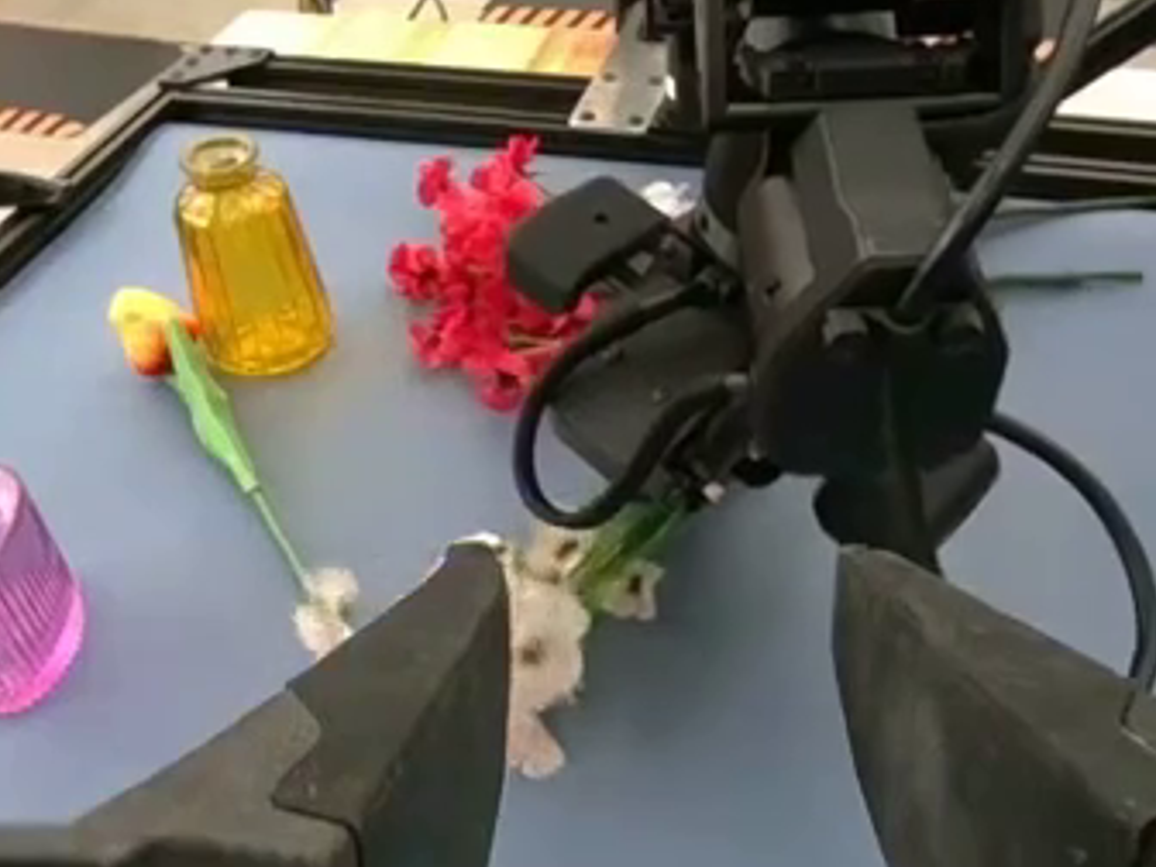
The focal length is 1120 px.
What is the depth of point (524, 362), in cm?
51.2
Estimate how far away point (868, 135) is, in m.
0.26
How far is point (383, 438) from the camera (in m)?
0.52
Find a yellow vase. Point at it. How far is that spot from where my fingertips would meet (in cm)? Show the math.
Where the fingertips would meet: at (677, 594), depth ≈ 11.0 cm
Yellow vase: at (245, 252), depth ≈ 51.4 cm
Ahead = object depth − fingertip depth = 51.4 − 11.0 = 40.4 cm
Right of the fingertips ≈ -16.2 cm
Down from the fingertips ≈ -8.7 cm
Total distance = √(ahead² + right² + down²) = √(40.4² + (-16.2)² + (-8.7)²) = 44.4 cm
